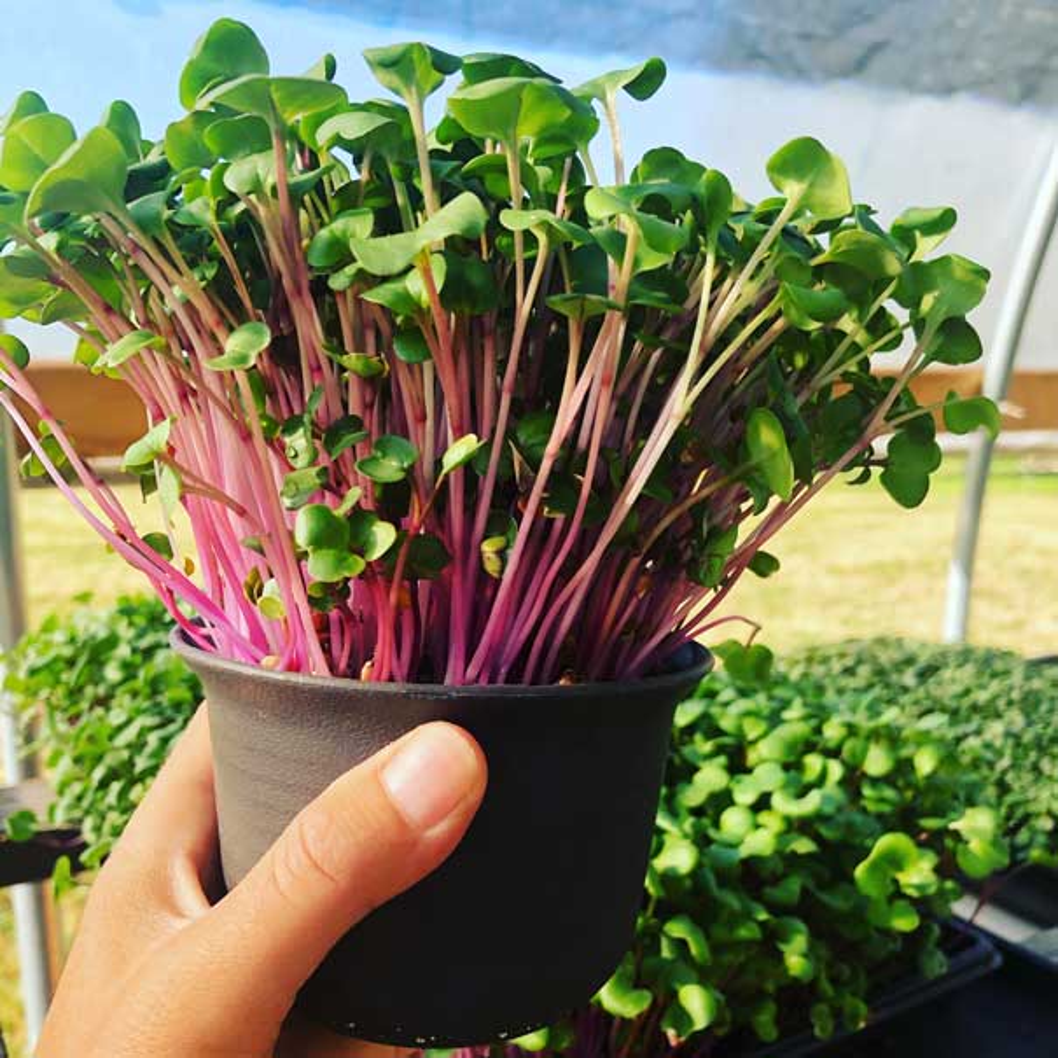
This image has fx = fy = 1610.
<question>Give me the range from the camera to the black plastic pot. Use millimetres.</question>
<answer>303</answer>
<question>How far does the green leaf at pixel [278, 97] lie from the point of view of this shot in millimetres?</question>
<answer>264</answer>
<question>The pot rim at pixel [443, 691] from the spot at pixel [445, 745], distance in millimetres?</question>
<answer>10</answer>
